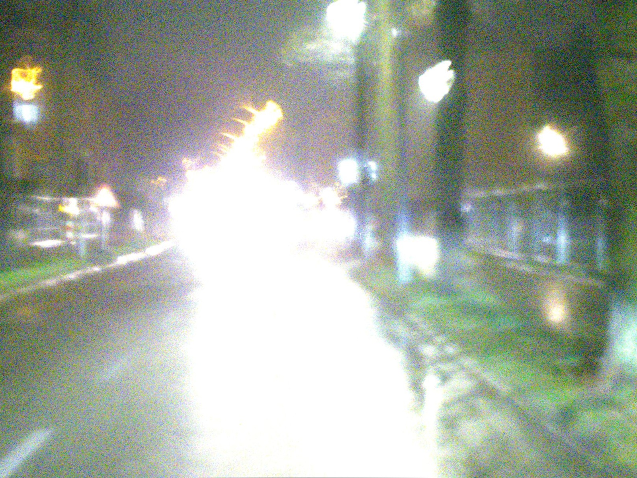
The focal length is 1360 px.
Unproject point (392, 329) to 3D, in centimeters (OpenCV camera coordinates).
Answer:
(276, 335, 5096)

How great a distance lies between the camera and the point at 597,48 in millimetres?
10100

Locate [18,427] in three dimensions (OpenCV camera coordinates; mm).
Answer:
(-2148, 1335, 9733)

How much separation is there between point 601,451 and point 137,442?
2.96 m

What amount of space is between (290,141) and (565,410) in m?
41.7

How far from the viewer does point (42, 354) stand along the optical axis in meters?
14.7

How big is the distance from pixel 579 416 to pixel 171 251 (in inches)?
1416

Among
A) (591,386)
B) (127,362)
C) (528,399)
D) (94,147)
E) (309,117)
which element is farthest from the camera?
(309,117)

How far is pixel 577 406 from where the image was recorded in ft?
31.3

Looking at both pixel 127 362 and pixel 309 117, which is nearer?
pixel 127 362

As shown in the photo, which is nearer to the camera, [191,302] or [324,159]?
[191,302]

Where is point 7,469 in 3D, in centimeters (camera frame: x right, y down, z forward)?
(-187, 138, 820)

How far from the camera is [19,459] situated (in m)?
8.39

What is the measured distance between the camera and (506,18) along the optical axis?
70.0 feet

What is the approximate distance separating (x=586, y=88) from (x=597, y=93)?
0.29 meters

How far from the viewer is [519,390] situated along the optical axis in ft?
37.6

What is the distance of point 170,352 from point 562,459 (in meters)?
6.78

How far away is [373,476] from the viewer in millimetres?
8085

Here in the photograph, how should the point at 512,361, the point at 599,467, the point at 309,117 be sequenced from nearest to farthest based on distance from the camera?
the point at 599,467, the point at 512,361, the point at 309,117

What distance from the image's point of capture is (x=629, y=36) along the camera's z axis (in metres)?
9.84

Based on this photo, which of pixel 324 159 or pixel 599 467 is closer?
pixel 599 467

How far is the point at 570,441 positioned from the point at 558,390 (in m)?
1.62

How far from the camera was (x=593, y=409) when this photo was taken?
9327 mm
